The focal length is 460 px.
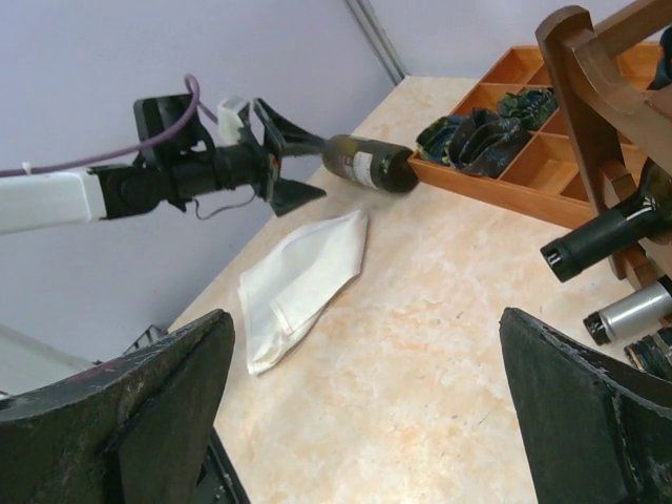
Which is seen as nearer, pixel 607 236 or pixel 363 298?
pixel 607 236

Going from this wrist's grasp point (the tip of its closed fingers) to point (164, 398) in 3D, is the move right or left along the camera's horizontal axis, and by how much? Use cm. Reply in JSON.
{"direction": "left", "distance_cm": 4.7}

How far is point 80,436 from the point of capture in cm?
7.3

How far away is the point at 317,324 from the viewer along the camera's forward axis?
2.079 feet

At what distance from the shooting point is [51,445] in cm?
6.7

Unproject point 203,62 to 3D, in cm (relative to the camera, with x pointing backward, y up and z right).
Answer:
(-80.2, 32.5, -22.6)

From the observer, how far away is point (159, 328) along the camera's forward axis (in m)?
0.92

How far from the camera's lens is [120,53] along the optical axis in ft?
2.44

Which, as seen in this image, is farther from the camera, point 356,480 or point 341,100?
point 341,100

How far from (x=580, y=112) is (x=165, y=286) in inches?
31.44

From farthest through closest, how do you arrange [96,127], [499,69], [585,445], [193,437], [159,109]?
[96,127] → [499,69] → [159,109] → [193,437] → [585,445]

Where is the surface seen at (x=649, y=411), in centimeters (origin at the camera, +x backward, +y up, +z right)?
(-6.6, -2.5, 4.9)

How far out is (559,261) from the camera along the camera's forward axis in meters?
0.30

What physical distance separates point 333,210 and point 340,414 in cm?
37.4

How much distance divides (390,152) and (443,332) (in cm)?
28.8

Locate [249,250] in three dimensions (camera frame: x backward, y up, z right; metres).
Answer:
(-0.873, 0.003, -0.160)

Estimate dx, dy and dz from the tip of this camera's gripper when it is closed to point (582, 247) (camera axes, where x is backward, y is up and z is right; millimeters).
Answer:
(-143, 25, 156)

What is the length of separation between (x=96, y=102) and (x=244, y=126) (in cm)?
28.5

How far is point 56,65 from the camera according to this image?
70.9cm

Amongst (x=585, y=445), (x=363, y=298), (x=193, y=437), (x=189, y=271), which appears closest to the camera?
(x=585, y=445)

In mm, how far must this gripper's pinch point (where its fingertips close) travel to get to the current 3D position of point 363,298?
464

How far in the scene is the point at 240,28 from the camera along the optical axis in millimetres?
813

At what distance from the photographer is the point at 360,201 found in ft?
2.49

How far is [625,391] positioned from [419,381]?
1.389 feet

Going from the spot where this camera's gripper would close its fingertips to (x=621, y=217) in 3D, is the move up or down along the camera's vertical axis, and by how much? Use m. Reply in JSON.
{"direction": "up", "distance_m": 0.044}

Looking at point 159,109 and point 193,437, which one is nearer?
point 193,437

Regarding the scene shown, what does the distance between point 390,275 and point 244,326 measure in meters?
0.27
